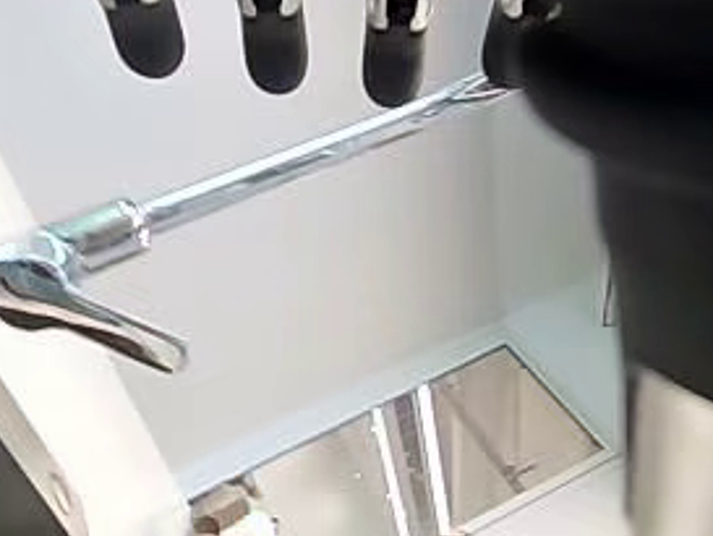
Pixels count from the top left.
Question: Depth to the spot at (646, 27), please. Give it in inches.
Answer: Around 3.1 inches.

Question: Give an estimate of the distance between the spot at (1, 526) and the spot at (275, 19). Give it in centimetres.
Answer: Roughly 46.7 centimetres.

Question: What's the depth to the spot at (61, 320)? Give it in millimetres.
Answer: 466 millimetres, roughly.

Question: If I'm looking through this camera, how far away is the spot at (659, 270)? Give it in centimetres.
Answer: Roughly 10.3 centimetres.

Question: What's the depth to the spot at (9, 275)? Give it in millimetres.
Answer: 483 millimetres.

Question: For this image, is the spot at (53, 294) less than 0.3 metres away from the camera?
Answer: no

